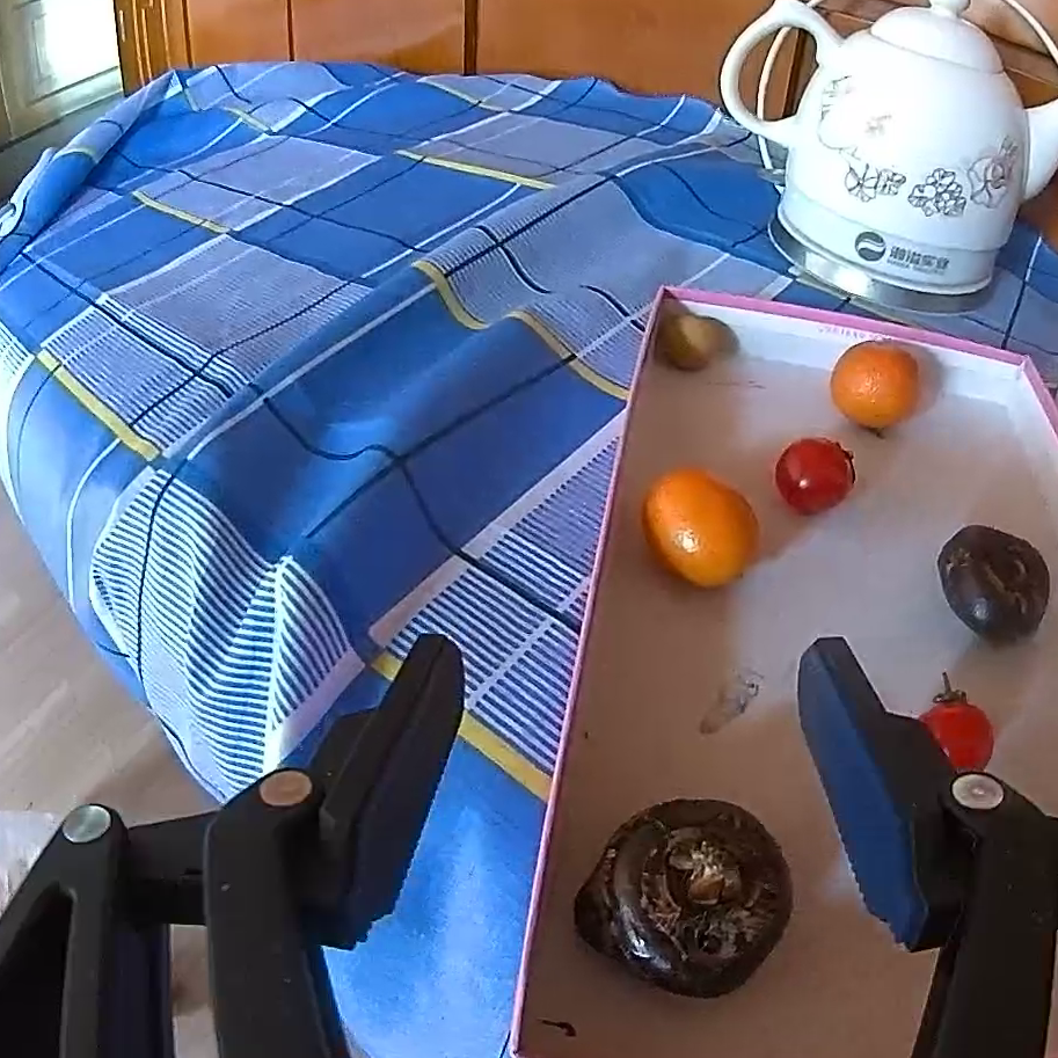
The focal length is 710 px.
**Question:** Which is farther out, the orange near (701, 530) or the tray near (823, 1026)?
**Answer:** orange

**Question:** Can the hand, opened 0.7 in, get around the orange near (701, 530)? Yes or no?
**Answer:** No

